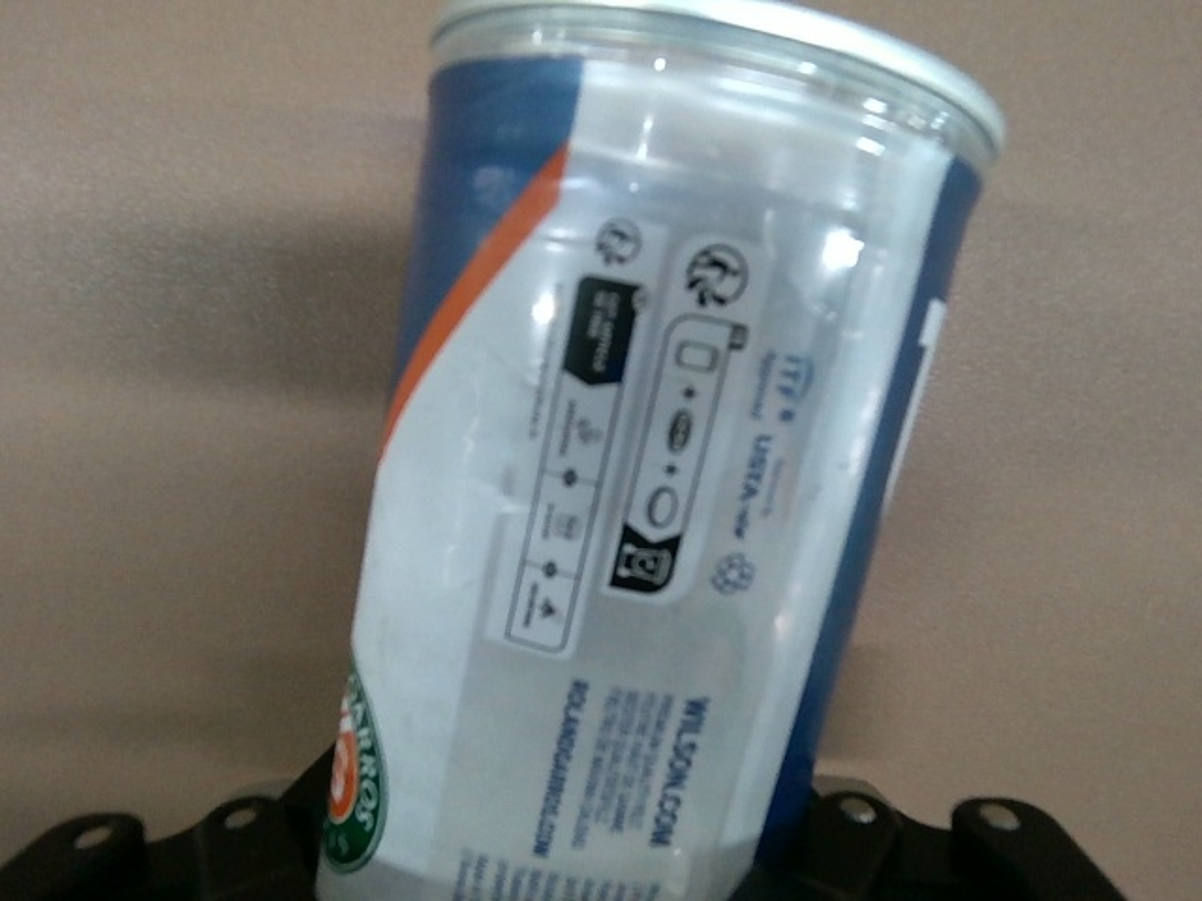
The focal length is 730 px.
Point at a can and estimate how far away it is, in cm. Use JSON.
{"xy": [695, 207], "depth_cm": 7.3}
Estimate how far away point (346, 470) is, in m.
0.147
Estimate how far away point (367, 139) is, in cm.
13.3
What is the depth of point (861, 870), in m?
0.093
